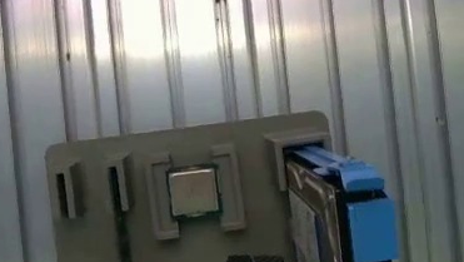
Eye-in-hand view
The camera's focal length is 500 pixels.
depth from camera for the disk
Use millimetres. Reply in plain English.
About 215 mm.

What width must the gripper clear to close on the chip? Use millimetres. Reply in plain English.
My estimate is 32 mm.

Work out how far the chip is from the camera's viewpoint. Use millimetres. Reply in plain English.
I'd estimate 347 mm.

